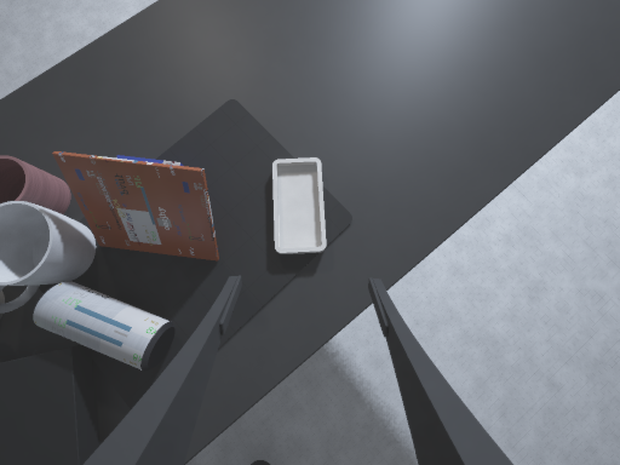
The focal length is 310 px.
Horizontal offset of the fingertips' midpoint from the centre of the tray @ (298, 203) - 10.2 centimeters
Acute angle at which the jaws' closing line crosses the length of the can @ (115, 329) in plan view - 20°
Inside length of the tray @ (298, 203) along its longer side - 10.9 centimeters
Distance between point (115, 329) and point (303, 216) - 23.4 centimeters
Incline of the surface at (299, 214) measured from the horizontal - 0°
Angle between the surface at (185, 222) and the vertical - 38°
